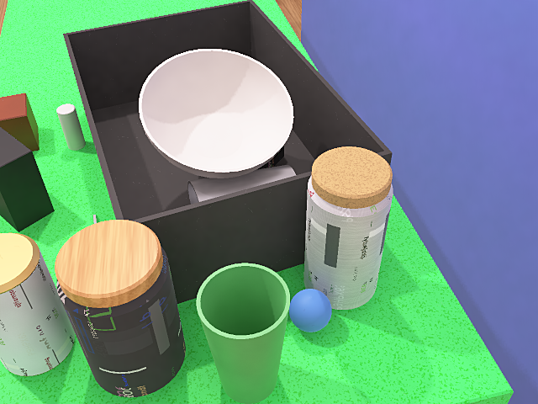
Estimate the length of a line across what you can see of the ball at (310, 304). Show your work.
Actual size ≈ 3.8 cm
Edge pixels: (310, 289), (310, 332)
Apparent size = 332 - 289 = 43 px
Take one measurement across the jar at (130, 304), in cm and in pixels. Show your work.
Actual size ≈ 8.1 cm
Edge pixels: (73, 329), (173, 286)
Apparent size = √((173 - 73)² + (329 - 286)²) = 109 px
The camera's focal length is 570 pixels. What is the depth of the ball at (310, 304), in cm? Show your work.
Depth = focal length · actual size / apparent size = 570 · 3.8 / 43 = 50.4 cm
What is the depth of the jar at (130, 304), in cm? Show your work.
Depth = focal length · actual size / apparent size = 570 · 8.1 / 109 = 42.4 cm
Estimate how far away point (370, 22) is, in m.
1.31
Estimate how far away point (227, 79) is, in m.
0.66
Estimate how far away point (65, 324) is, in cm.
50.3
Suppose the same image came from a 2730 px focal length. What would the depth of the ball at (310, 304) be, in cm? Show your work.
Depth = focal length · actual size / apparent size = 2730 · 3.8 / 43 = 241.3 cm
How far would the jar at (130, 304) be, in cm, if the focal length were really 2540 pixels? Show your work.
Depth = focal length · actual size / apparent size = 2540 · 8.1 / 109 = 188.8 cm
